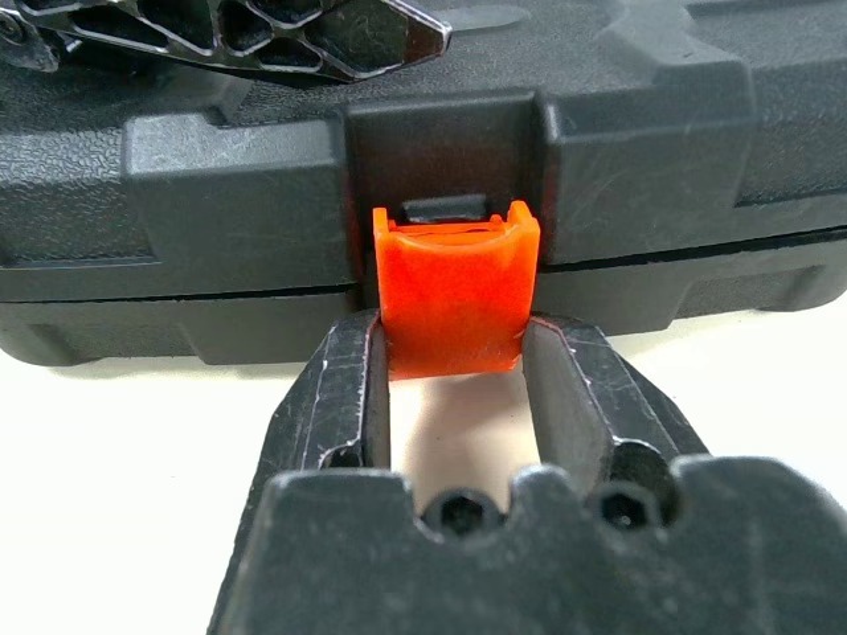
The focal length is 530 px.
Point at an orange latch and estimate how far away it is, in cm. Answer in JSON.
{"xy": [457, 281], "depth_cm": 9.4}
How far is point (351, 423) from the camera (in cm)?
6.5
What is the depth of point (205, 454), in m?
0.124
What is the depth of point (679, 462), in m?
0.058
